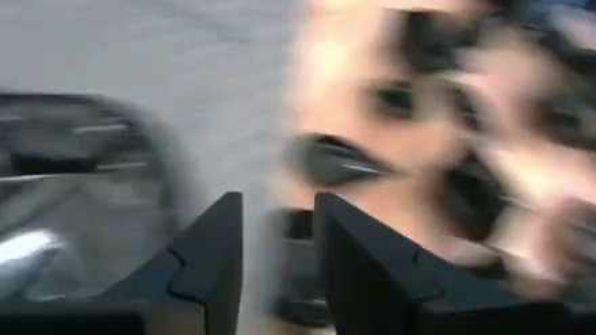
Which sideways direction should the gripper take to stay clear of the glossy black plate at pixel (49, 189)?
right

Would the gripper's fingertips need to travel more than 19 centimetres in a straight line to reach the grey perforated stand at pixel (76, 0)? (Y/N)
Y.

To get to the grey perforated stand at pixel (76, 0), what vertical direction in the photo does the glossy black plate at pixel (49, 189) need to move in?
up

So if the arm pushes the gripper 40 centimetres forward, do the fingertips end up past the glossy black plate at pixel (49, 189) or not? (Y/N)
Y.

